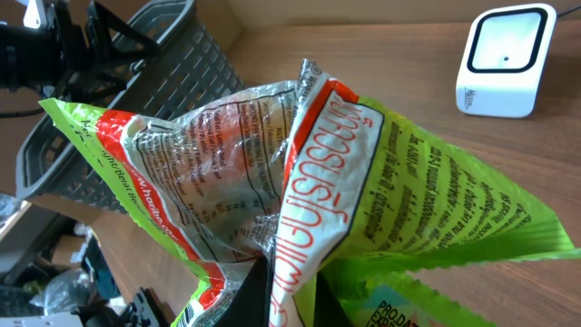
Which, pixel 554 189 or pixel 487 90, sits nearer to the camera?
pixel 554 189

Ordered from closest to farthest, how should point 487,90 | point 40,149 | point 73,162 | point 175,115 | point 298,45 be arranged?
point 487,90, point 73,162, point 175,115, point 40,149, point 298,45

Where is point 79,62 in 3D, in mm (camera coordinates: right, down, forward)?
(-205, -99, 286)

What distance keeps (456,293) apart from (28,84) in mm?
506

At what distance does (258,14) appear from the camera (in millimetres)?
897

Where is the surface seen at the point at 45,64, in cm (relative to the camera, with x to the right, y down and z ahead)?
(-23.9, -9.7, 28.8)

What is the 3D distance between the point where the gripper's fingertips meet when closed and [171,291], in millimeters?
558

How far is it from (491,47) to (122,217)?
0.869 m

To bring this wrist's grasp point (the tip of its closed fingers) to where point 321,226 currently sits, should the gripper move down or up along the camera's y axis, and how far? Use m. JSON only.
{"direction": "up", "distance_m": 0.018}

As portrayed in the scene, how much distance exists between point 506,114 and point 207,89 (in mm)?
478

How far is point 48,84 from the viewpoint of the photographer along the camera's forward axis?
302 millimetres

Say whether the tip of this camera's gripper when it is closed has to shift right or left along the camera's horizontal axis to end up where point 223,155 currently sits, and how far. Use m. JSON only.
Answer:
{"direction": "left", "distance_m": 0.023}

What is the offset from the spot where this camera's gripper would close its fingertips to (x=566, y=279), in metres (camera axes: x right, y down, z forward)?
(0.279, 0.082, 0.198)

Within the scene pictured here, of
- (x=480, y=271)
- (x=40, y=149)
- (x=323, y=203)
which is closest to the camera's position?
(x=323, y=203)

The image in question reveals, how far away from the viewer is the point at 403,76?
0.531 m

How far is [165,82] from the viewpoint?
48.5 centimetres

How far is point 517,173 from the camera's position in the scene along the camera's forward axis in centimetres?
36.1

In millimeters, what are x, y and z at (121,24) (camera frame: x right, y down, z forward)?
(-181, -150, 317)

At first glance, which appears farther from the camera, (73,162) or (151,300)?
(151,300)

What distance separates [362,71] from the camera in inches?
23.33

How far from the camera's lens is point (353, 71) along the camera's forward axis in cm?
60.7

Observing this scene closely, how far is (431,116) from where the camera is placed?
0.461 metres

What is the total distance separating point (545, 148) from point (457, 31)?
26.9cm

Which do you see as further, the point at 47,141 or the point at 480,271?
the point at 47,141

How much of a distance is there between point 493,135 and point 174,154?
0.437 m

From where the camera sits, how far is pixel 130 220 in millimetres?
758

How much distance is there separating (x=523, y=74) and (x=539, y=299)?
25.5 centimetres
